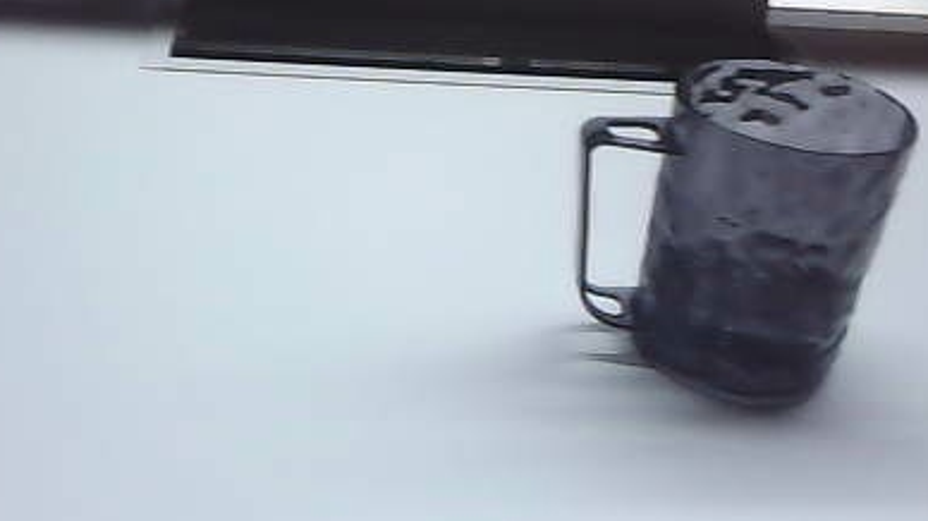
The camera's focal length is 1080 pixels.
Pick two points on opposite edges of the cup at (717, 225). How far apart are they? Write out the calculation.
True size ≈ 12.0 cm
Edge pixels: (663, 372), (777, 62)
Apparent size = √((777 - 663)² + (372 - 62)²) = 330 px
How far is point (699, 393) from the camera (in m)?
0.38
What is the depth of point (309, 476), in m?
0.33
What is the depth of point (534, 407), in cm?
36.7
